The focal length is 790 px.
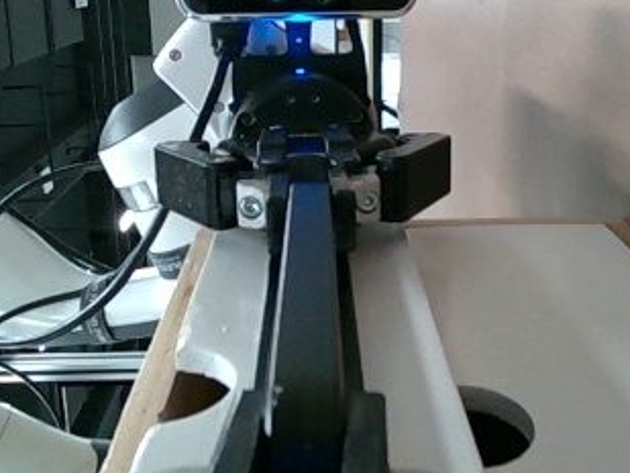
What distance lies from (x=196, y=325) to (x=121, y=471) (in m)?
0.054

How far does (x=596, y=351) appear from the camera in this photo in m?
0.271

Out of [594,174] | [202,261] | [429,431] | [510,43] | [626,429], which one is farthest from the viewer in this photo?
[510,43]

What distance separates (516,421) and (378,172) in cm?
11.1

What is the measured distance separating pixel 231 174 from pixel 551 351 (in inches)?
5.40

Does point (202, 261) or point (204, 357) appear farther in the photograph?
point (202, 261)

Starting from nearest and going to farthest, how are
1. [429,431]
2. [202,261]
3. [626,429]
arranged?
1. [429,431]
2. [626,429]
3. [202,261]

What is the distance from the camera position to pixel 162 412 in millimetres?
236

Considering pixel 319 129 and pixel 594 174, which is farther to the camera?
pixel 594 174

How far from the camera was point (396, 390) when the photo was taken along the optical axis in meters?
0.202

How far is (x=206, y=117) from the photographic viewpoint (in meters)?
0.367

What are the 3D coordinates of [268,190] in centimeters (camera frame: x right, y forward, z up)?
(-1.7, 28.9, 1.7)

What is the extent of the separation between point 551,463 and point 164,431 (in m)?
0.103

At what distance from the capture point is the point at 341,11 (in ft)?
1.119

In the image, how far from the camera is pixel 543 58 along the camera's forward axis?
1.683ft

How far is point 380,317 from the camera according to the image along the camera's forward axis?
9.49 inches

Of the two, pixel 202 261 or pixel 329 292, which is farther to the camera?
pixel 202 261

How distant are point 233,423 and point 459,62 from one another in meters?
0.683

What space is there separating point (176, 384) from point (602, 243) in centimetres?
21.5

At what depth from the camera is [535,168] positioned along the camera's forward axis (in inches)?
21.31

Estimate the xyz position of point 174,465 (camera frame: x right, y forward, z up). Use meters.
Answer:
(-0.030, 0.175, -0.048)

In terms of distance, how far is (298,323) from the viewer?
0.175m

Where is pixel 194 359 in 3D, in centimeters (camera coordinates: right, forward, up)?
(-3.5, 24.3, -3.6)
